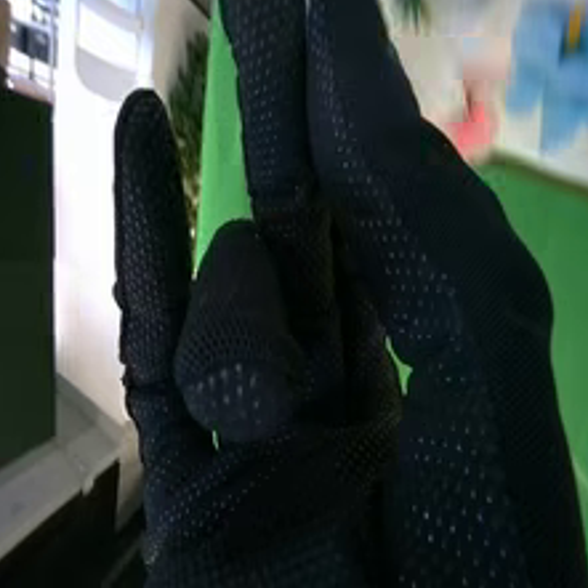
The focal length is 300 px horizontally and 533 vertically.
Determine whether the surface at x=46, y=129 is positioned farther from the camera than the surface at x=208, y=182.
no
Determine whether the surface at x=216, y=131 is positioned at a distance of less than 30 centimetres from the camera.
no
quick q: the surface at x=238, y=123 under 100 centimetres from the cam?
yes
